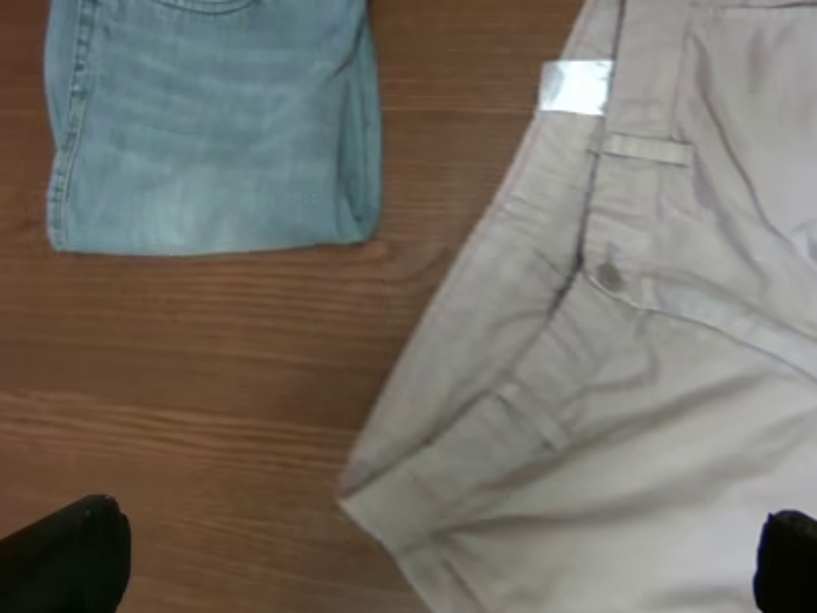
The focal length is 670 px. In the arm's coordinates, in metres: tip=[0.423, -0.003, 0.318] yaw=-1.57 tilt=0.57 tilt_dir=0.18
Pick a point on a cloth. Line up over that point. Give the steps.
Cloth: pixel (760, 321)
Going straight down, the gripper lands at: (504, 406)
Error right in the image ≈ 0.154 m
Error up in the image ≈ 0.053 m
Image right, in the arm's axes = (cos(yaw), sin(yaw)) = (cos(-1.57), sin(-1.57)) = (0.001, -1.000)
Image up, in the arm's axes = (-sin(yaw), cos(yaw)) = (1.000, 0.001)
Move = error right × image right + error up × image up = 0.154 × (0.001, -1.000) + 0.053 × (1.000, 0.001) = (0.053, -0.154) m
New position = tip + move = (0.423, -0.003) + (0.053, -0.154) = (0.476, -0.157) m
Length of the move = √(0.053² + (-0.154)²) = 0.163 m
Lined up to begin with (within 0.02 m)? 0.163 ≥ 0.02, so no
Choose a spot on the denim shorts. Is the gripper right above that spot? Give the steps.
Denim shorts: pixel (215, 115)
Going straight down, the gripper lands at: (504, 406)
Error right in the image ≈ -0.189 m
Error up in the image ≈ 0.187 m
Image right, in the arm's axes = (cos(yaw), sin(yaw)) = (cos(-1.57), sin(-1.57)) = (0.001, -1.000)
Image up, in the arm's axes = (-sin(yaw), cos(yaw)) = (1.000, 0.001)
Move = error right × image right + error up × image up = -0.189 × (0.001, -1.000) + 0.187 × (1.000, 0.001) = (0.187, 0.189) m
New position = tip + move = (0.423, -0.003) + (0.187, 0.189) = (0.610, 0.186) m
Length of the move = √(0.187² + 0.189²) = 0.266 m
Lined up (within 0.02 m)? 0.266 ≥ 0.02, so no
